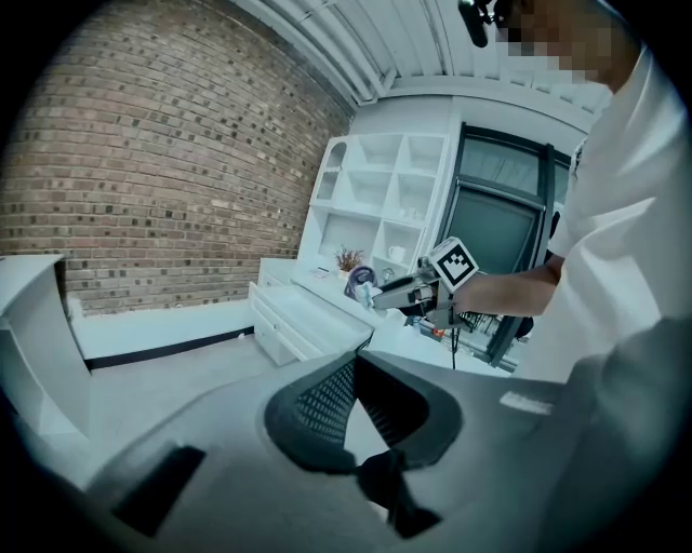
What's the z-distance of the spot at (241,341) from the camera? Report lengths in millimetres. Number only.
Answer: 1232
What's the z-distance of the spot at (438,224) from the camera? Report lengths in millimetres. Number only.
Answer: 1192
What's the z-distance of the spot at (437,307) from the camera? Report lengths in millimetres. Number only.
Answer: 252
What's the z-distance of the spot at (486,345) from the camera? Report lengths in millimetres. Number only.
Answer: 1346
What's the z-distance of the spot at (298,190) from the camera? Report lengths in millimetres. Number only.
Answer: 1343
